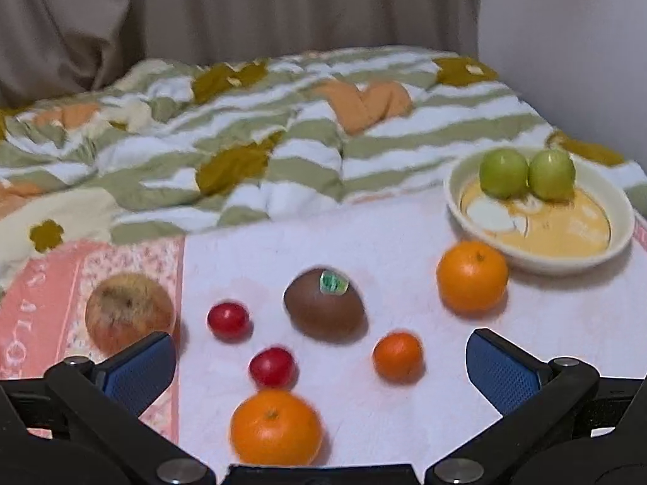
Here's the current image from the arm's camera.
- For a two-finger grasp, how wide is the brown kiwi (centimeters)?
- 5.5 cm
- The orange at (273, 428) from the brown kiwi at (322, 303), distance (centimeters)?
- 11.0 cm
